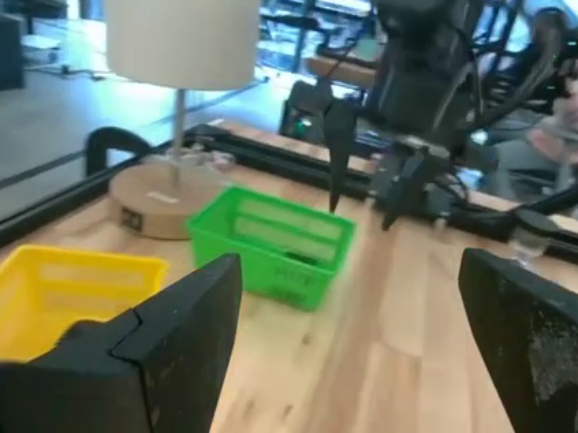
How far is the yellow bin at (56, 287) from the end of the gripper fingers?
Approx. 0.318 m.
